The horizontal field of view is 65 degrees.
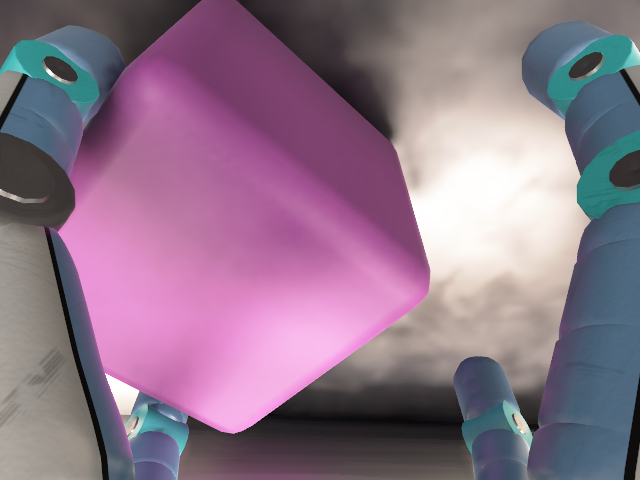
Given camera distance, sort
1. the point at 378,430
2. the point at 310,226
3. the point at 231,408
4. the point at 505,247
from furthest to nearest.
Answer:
the point at 378,430 > the point at 505,247 > the point at 231,408 > the point at 310,226

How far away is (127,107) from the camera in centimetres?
8.6

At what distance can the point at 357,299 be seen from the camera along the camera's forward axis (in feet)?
0.362

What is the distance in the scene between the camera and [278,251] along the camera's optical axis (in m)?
0.103

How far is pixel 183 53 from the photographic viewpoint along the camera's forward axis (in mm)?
93

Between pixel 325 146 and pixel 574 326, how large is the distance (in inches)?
2.90

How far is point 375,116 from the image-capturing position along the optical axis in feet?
0.556

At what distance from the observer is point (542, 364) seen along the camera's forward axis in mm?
240

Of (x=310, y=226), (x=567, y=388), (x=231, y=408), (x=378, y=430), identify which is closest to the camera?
(x=567, y=388)

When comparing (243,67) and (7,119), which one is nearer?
(7,119)

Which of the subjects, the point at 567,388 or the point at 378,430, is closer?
the point at 567,388

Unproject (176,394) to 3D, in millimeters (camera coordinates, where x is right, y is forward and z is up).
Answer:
(-37, 130, -40)

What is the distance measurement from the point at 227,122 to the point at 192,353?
5.9 cm

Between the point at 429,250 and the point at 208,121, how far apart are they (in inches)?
5.21

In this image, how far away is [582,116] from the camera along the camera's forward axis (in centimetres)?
7.3

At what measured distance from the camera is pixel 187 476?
23.0cm

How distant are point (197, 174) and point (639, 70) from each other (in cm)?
7.3

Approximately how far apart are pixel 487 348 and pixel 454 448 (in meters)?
0.056

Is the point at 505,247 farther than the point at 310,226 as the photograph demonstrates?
Yes

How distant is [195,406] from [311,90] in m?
0.091

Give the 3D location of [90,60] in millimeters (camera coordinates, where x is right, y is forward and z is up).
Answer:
(-40, 87, 31)

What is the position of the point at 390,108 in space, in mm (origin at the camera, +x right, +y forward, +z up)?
(24, 168, 44)

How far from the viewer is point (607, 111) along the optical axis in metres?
0.070
